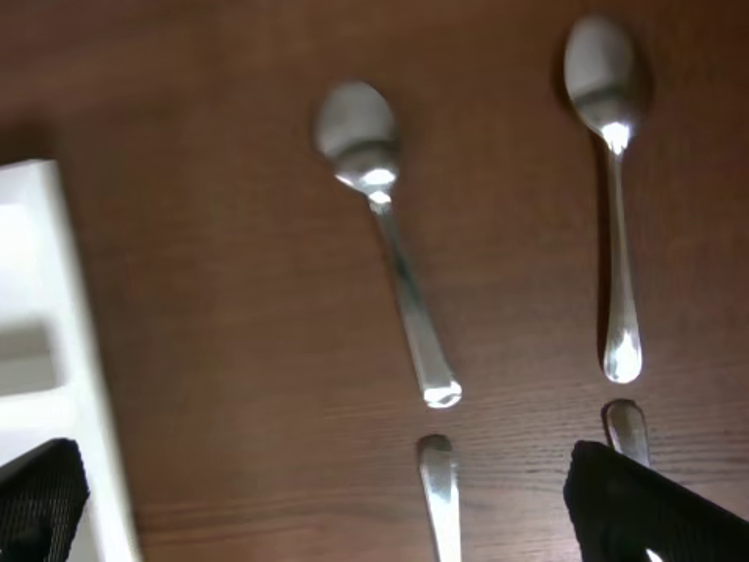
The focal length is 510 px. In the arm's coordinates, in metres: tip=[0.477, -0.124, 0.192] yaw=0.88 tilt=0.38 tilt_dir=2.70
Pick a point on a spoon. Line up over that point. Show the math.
Spoon: at (358, 127)
Spot straight below the gripper: (355, 319)
Error right in the image ≈ 0.000 m
Error up in the image ≈ 0.105 m
Image right, in the arm's axes = (cos(yaw), sin(yaw)) = (cos(0.88), sin(0.88)) = (0.637, 0.771)
Image up, in the arm's axes = (-sin(yaw), cos(yaw)) = (-0.771, 0.637)
Move = error right × image right + error up × image up = 0.000 × (0.637, 0.771) + 0.105 × (-0.771, 0.637) = (-0.081, 0.067) m
New position = tip + move = (0.477, -0.124) + (-0.081, 0.067) = (0.396, -0.057) m
Length of the move = √((-0.081)² + 0.067²) = 0.105 m
Already lined up (within 0.02 m)? 0.105 ≥ 0.02, so no
